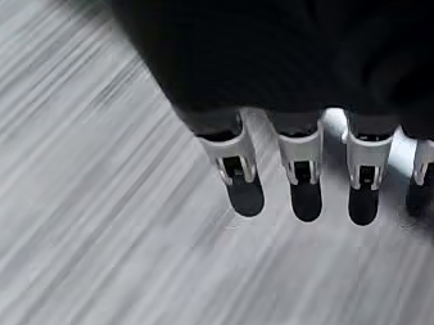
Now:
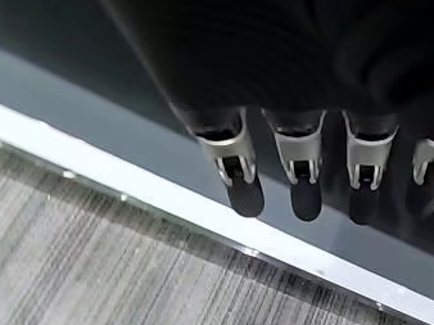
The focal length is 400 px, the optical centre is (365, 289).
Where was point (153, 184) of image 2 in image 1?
hidden
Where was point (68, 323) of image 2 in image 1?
[264, 225]
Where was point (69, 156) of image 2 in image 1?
hidden
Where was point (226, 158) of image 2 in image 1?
on the gripper
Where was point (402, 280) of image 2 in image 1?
out of view
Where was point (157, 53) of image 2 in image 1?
on the gripper
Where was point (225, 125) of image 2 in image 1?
on the gripper
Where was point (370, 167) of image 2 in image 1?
on the gripper
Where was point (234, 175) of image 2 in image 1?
on the gripper
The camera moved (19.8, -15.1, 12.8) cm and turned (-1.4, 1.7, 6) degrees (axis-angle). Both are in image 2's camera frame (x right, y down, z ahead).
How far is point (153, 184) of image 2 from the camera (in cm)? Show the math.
Match in image 1: hidden, so can't triangulate
Depth ~ 48.9 cm
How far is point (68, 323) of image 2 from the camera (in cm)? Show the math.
Match in image 1: (264, 225)
Lens distortion: small
Corrected for the turn = (264, 225) rotated by (1.4, -1.7, -6) degrees = (244, 226)
Disparity in x = 244 - 68 = 176 px
Pixels from centre = 244 - 365 = -121 px
Depth = (focal length * move right - pixels from centre * move ahead) / disparity = (400 * 19.8 - (-121) * 12.8) / 176 = (7920 - (-1548.8)) / 176 = 9468.8 / 176 = 53.8 cm
